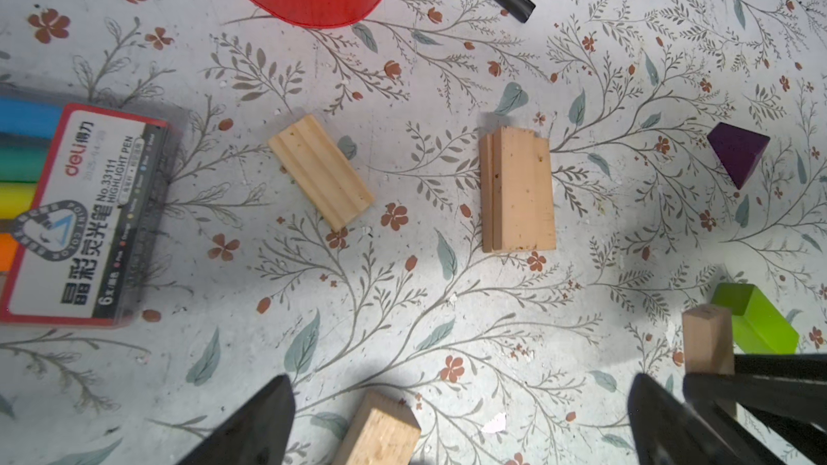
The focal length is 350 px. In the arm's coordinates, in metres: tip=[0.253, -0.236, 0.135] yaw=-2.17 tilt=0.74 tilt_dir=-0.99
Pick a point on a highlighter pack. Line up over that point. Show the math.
Highlighter pack: at (72, 214)
Where the gripper would land: (389, 331)
Gap right in the picture: about -0.145 m
Gap up in the picture: about 0.057 m
Picture right, in the arm's axes = (cos(yaw), sin(yaw)) = (cos(-2.17), sin(-2.17)) = (-0.564, -0.826)
Picture up, in the arm's axes = (-sin(yaw), cos(yaw)) = (0.826, -0.564)
Move = gap right * picture right + gap up * picture up = -0.145 * (-0.564, -0.826) + 0.057 * (0.826, -0.564) = (0.129, 0.088) m
Goal = tip + move = (0.253, -0.236) + (0.129, 0.088) = (0.382, -0.148) m
Length of the move = sqrt(0.129^2 + 0.088^2) = 0.156 m
Lined up before the move (within 0.02 m)? 0.156 >= 0.02, so no
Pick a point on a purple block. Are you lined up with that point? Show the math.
Purple block: at (738, 152)
Where the gripper would land: (389, 331)
Gap right in the picture: about 0.305 m
Gap up in the picture: about 0.132 m
Picture right, in the arm's axes = (cos(yaw), sin(yaw)) = (cos(-2.17), sin(-2.17)) = (-0.564, -0.826)
Picture up, in the arm's axes = (-sin(yaw), cos(yaw)) = (0.826, -0.564)
Move = gap right * picture right + gap up * picture up = 0.305 * (-0.564, -0.826) + 0.132 * (0.826, -0.564) = (-0.063, -0.326) m
Goal = tip + move = (0.253, -0.236) + (-0.063, -0.326) = (0.190, -0.562) m
Length of the move = sqrt((-0.063)^2 + (-0.326)^2) = 0.332 m
Lined up (within 0.02 m)? 0.332 >= 0.02, so no
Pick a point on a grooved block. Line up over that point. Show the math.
Grooved block: at (319, 171)
Where the gripper would land: (389, 331)
Gap right in the picture: about -0.045 m
Gap up in the picture: about 0.085 m
Picture right, in the arm's axes = (cos(yaw), sin(yaw)) = (cos(-2.17), sin(-2.17)) = (-0.564, -0.826)
Picture up, in the arm's axes = (-sin(yaw), cos(yaw)) = (0.826, -0.564)
Move = gap right * picture right + gap up * picture up = -0.045 * (-0.564, -0.826) + 0.085 * (0.826, -0.564) = (0.096, -0.011) m
Goal = tip + move = (0.253, -0.236) + (0.096, -0.011) = (0.349, -0.247) m
Length of the move = sqrt(0.096^2 + (-0.011)^2) = 0.097 m
Lined up before the move (within 0.02 m)? 0.097 >= 0.02, so no
